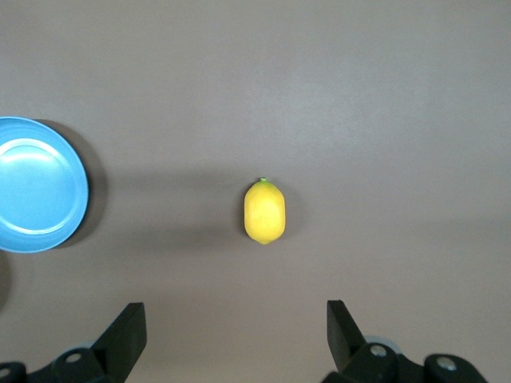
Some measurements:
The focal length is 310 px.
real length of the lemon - 93 millimeters
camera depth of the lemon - 405 millimeters
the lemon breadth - 56 millimeters
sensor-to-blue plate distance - 454 millimeters
